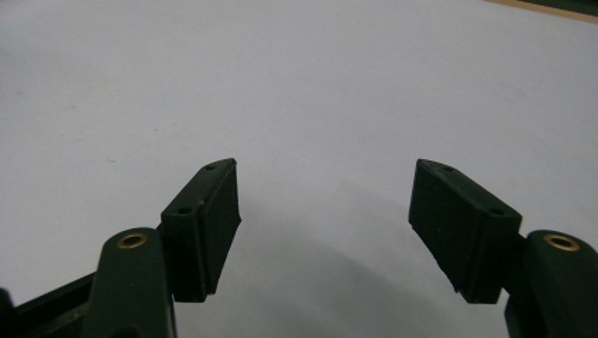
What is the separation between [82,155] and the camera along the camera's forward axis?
14.8cm

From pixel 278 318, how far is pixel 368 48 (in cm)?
20.0

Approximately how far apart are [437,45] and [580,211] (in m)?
0.15

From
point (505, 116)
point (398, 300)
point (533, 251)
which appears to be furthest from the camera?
point (505, 116)

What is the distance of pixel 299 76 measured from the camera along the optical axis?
20.2 cm

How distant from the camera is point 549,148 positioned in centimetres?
17.0

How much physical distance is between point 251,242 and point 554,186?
0.496 feet

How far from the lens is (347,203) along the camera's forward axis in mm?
138

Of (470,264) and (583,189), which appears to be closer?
(470,264)

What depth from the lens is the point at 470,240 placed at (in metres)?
0.07

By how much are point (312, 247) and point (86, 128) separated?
0.13 meters

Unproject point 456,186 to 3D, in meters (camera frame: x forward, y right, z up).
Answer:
(0.080, 0.041, -0.005)

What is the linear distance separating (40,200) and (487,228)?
165mm

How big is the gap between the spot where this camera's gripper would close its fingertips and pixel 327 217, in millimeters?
26

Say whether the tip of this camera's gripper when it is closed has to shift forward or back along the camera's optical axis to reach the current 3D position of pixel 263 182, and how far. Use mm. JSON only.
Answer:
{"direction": "forward", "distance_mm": 31}

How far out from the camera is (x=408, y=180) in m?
0.15

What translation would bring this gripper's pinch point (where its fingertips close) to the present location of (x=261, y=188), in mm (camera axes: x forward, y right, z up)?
(29, -26, -2)

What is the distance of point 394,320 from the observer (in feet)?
0.35

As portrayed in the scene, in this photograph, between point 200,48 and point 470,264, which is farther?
point 200,48

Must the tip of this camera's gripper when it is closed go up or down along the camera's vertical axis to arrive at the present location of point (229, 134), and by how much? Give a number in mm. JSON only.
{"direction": "up", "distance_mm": 25}

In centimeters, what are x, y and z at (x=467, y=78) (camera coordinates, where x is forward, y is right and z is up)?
(21.3, 11.8, 6.3)

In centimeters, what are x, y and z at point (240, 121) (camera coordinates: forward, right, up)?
(17.0, -3.2, 2.6)

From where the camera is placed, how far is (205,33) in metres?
0.23

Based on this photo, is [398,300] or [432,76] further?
[432,76]

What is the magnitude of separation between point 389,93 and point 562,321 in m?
0.16

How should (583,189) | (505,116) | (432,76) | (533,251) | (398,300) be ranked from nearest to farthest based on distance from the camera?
(533,251)
(398,300)
(583,189)
(505,116)
(432,76)

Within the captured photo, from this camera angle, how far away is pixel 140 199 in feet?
0.44
